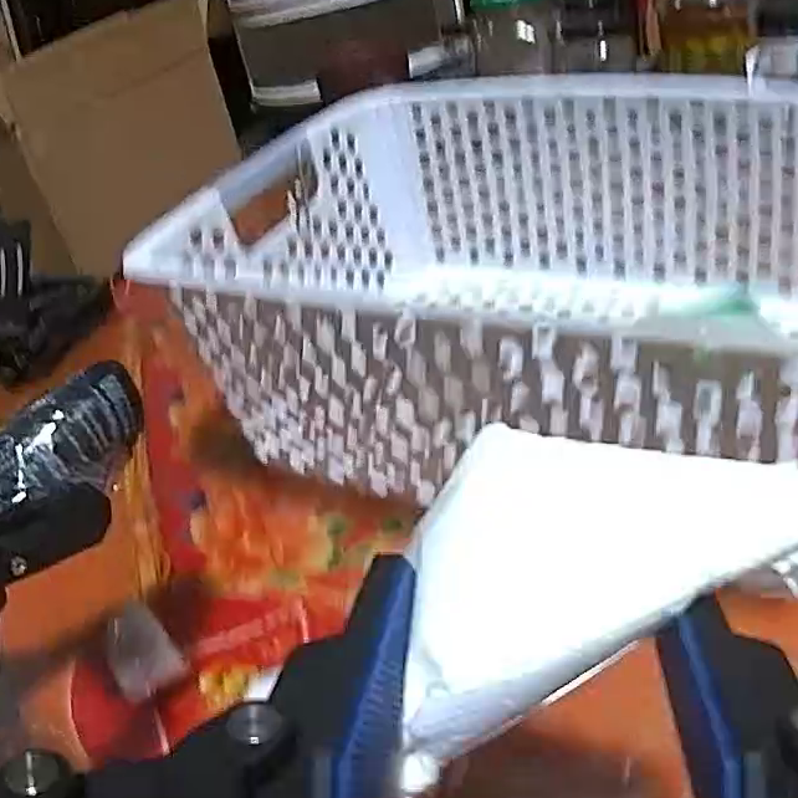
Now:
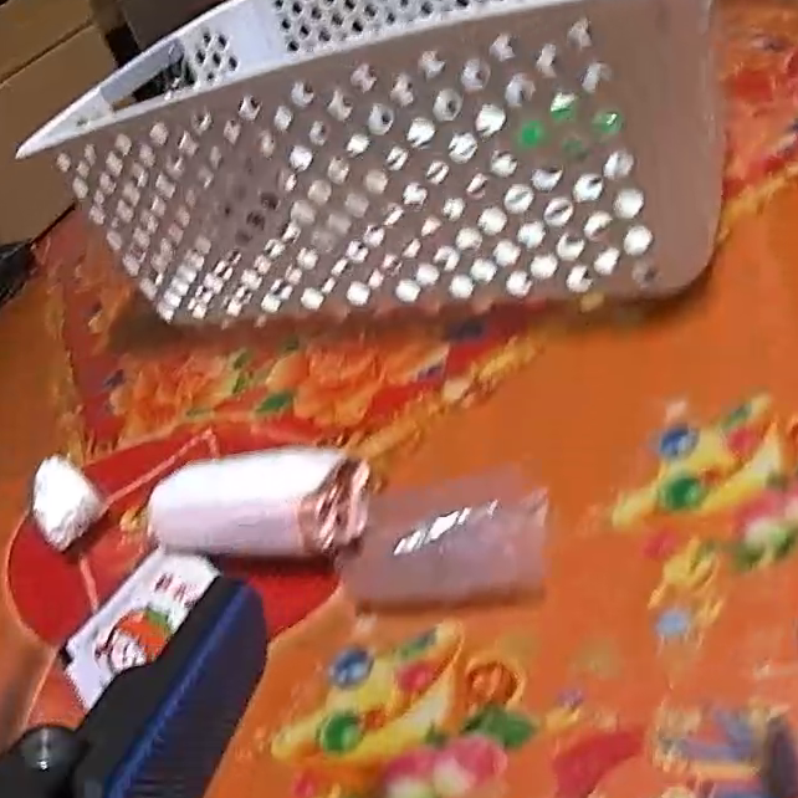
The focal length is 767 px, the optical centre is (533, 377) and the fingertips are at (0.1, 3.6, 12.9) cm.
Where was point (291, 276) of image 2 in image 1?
[408, 464]
